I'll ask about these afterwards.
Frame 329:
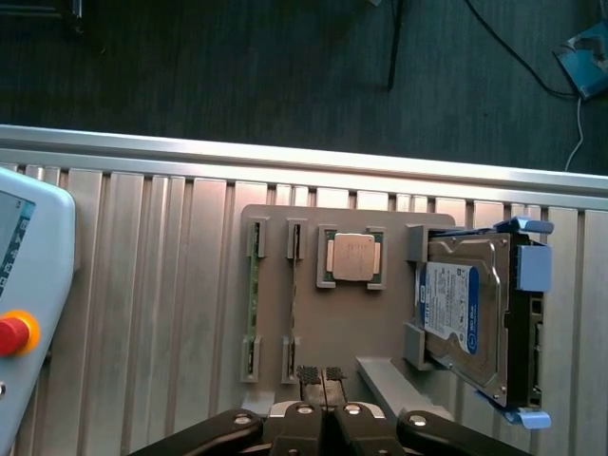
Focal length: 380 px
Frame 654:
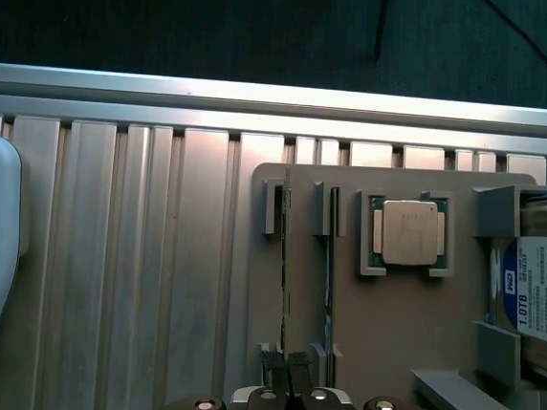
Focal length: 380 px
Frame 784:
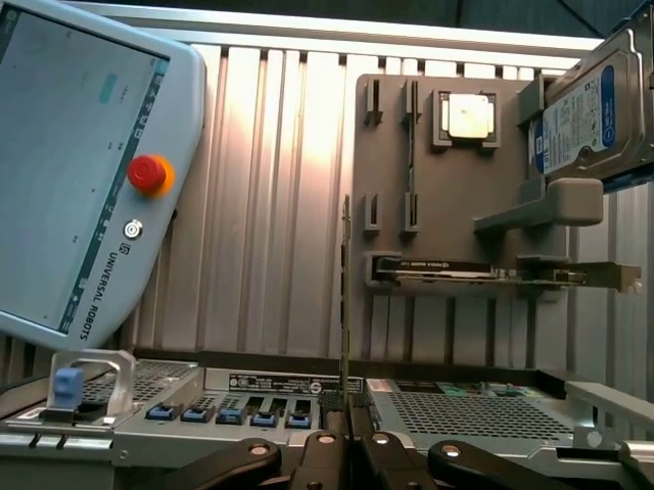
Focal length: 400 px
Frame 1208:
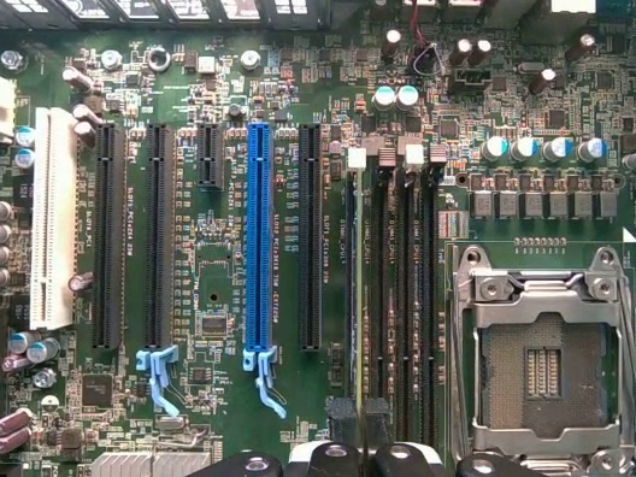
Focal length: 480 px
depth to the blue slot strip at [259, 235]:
19 cm
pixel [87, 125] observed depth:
19 cm
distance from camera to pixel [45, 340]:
19 cm
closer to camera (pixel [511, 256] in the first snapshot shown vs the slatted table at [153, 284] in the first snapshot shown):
pixel [511, 256] in the first snapshot shown
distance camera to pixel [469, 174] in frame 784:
39 cm
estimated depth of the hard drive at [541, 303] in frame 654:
21 cm
